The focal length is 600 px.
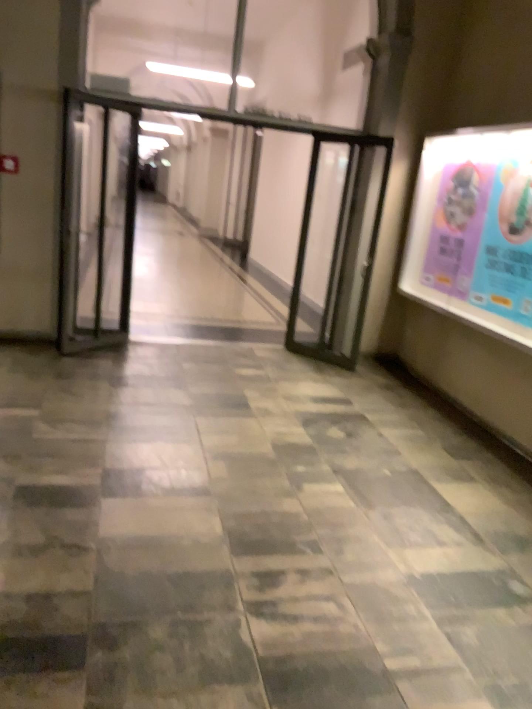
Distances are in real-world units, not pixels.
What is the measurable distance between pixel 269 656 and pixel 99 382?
9.40ft

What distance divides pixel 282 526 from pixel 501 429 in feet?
7.30

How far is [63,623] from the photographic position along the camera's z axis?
7.01 feet

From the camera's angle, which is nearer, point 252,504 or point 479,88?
point 252,504

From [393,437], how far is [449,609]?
5.96ft

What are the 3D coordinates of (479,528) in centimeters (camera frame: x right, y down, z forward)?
(113, 96, 314)

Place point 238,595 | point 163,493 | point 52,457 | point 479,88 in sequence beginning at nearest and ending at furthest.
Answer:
point 238,595 → point 163,493 → point 52,457 → point 479,88

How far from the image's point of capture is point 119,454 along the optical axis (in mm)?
3459

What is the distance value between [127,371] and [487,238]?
305cm

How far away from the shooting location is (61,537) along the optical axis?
103 inches

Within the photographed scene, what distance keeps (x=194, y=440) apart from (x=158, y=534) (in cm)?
107

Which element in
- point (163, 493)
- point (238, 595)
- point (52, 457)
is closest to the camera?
point (238, 595)

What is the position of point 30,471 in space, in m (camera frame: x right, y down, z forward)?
(-1.24, 0.66, 3.14)

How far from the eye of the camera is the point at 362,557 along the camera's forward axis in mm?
2771

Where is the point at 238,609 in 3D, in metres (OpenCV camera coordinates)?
(-0.10, 1.02, 2.32)

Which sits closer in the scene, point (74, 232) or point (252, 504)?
point (252, 504)

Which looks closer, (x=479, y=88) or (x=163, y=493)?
(x=163, y=493)

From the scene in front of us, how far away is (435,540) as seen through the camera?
118 inches

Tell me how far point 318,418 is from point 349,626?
7.17 feet

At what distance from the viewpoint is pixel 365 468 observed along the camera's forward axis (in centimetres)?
370

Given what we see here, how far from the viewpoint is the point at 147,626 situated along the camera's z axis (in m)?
2.18

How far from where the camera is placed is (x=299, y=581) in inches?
99.9

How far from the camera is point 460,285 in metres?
4.90
